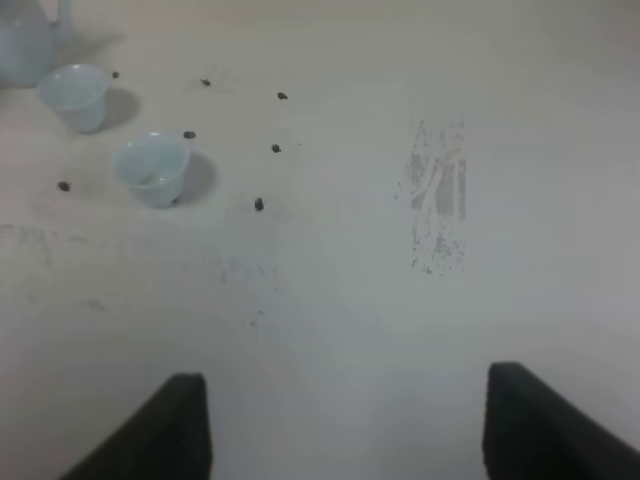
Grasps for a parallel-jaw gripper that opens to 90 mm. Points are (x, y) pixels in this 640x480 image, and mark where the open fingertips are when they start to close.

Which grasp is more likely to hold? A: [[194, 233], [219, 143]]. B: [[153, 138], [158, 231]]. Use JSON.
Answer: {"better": "B", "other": "slips"}

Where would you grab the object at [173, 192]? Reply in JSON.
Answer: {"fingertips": [[100, 197], [211, 165]]}

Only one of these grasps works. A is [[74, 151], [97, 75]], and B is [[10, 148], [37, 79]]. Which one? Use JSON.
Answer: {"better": "A", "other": "misses"}

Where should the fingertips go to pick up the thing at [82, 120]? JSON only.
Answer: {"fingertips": [[32, 126], [132, 95]]}

